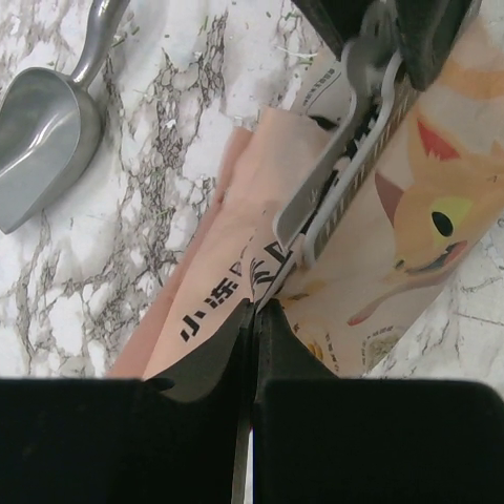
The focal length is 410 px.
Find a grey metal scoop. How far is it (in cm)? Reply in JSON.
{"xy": [46, 133], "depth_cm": 35.2}
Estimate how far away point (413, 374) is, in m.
0.29
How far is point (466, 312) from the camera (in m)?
0.27
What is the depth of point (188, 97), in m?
0.32
